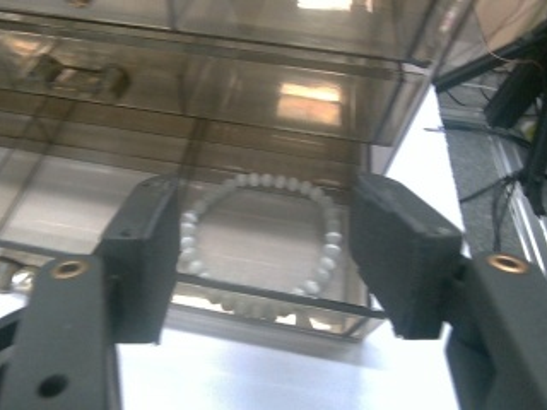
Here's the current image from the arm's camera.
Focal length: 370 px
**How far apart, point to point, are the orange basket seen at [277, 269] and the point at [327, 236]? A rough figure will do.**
Orange basket not visible.

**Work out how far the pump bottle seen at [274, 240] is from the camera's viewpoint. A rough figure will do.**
Pump bottle not found.

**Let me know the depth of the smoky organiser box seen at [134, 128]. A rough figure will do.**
185 millimeters.

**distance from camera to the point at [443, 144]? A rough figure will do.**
210 millimeters.

